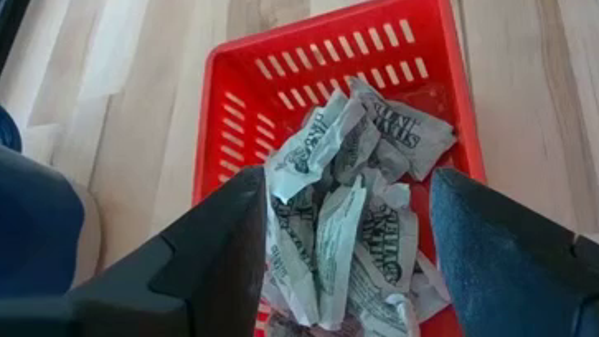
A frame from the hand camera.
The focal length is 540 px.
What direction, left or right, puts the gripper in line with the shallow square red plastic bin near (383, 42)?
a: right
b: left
a
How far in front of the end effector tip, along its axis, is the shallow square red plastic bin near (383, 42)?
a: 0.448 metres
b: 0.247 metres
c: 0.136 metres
c
